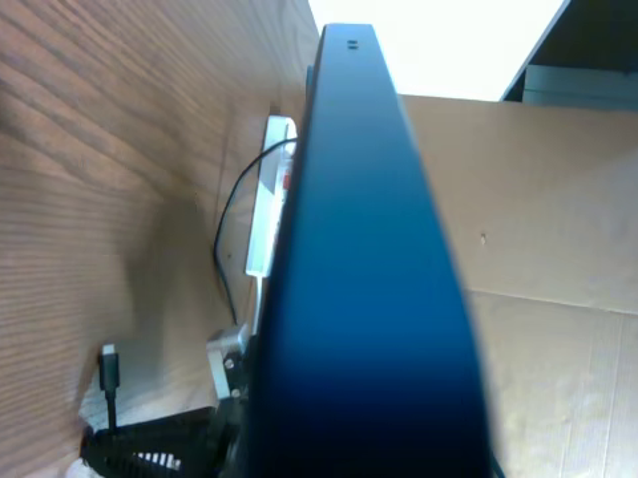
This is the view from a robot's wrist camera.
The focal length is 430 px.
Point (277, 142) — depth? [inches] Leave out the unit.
21.5
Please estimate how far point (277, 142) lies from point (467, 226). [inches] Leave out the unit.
20.7
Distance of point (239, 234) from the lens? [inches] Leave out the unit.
20.5
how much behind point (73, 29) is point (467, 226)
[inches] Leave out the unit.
26.7
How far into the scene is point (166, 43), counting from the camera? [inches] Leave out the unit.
12.4
